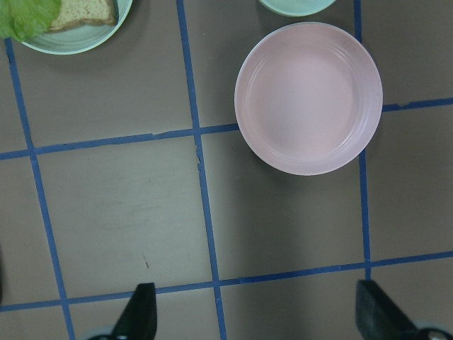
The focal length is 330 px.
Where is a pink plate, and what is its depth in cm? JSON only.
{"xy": [308, 92], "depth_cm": 46.7}
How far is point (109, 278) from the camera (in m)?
0.508
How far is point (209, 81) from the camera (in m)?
0.466
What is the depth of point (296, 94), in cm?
46.7
